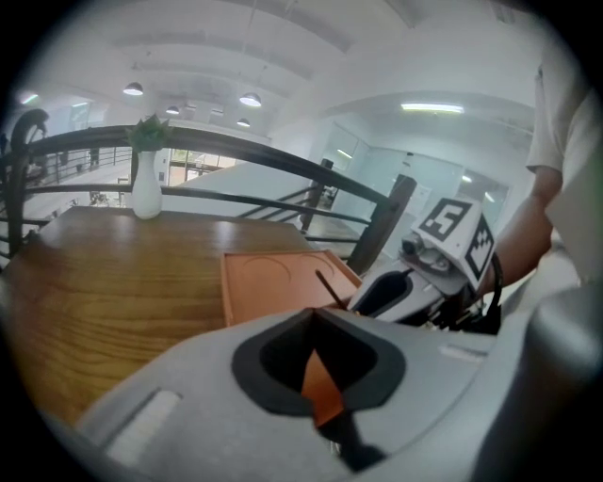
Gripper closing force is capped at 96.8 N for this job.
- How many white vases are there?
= There is one white vase.
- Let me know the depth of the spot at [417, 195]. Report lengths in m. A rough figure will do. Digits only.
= 2.7
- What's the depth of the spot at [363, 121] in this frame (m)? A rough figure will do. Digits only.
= 3.3
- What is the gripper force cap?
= 96.8 N
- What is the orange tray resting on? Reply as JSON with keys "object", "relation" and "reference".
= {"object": "orange tray", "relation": "on", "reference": "wooden table"}
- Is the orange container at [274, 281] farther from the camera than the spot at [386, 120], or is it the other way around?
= spot at [386, 120]
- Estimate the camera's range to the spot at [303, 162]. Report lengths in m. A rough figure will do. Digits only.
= 0.6
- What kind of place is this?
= Indoors, by an upper-floor railing
